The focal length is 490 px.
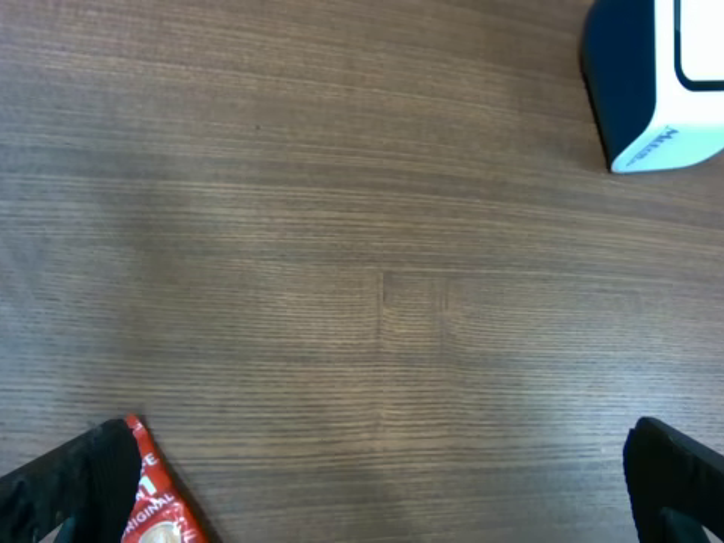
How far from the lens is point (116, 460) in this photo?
0.298 feet

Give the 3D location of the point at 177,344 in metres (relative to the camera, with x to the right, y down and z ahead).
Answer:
(-0.088, 0.035, 0.238)

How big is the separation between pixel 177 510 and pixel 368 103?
23.4 cm

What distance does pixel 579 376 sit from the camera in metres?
0.281

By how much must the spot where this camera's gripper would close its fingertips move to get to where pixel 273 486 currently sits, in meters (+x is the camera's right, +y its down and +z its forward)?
(-0.045, 0.068, 0.137)

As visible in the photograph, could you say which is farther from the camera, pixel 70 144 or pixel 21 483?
pixel 70 144

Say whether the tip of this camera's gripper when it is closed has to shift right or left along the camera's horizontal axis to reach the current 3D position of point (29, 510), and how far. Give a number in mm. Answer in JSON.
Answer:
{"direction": "left", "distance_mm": 50}

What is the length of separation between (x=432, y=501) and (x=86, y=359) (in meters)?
0.179

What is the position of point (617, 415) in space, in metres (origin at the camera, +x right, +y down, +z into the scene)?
(0.151, 0.085, 0.281)

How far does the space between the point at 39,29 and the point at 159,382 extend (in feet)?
0.633

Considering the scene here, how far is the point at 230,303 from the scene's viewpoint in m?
0.248

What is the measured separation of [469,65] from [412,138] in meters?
0.071

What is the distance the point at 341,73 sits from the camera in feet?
0.962

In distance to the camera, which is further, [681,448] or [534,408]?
[534,408]

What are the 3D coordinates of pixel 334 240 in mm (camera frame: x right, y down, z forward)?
(-15, -17, 267)

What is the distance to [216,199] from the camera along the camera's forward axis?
0.258 metres

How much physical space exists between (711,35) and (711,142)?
0.217ft

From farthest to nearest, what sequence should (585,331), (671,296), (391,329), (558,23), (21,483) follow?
(558,23), (671,296), (585,331), (391,329), (21,483)

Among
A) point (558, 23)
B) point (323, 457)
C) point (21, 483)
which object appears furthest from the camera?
point (558, 23)

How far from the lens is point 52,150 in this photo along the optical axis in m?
0.246

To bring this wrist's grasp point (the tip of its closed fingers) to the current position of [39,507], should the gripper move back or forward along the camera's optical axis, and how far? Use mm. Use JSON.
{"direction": "back", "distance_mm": 23}

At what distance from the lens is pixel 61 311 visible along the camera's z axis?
0.755 feet

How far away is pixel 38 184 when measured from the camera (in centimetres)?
24.1

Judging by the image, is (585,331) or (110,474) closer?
(110,474)

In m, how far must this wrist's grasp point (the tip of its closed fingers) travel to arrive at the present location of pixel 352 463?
0.160

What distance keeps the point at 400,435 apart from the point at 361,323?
2.39 inches

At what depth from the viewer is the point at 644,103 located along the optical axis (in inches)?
10.86
